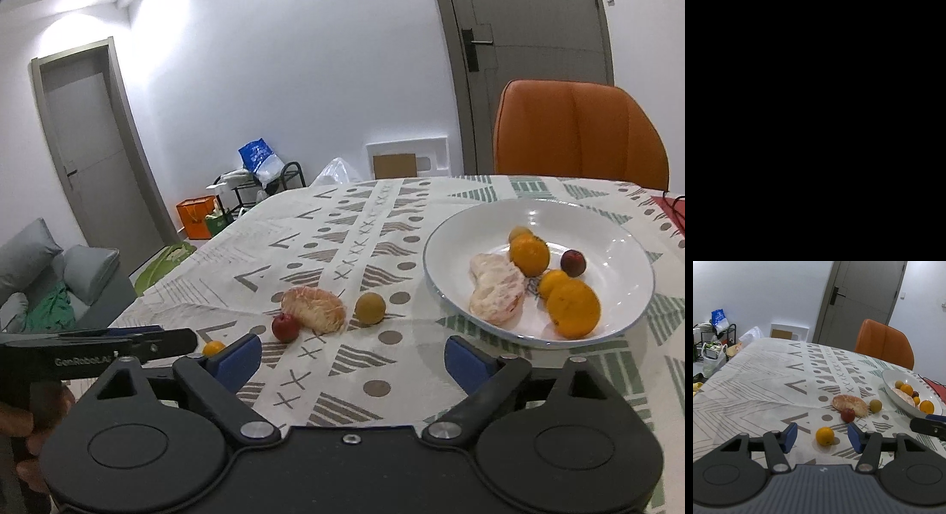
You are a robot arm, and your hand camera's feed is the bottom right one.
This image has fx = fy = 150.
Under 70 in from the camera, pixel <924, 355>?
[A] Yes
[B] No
[A] Yes
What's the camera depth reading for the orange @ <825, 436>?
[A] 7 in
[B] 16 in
[A] 7 in
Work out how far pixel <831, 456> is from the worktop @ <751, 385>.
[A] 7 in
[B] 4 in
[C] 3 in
[A] 7 in
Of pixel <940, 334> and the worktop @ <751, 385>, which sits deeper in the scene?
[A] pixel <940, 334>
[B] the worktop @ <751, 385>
[A] pixel <940, 334>
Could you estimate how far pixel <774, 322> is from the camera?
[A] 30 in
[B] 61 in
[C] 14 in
[B] 61 in
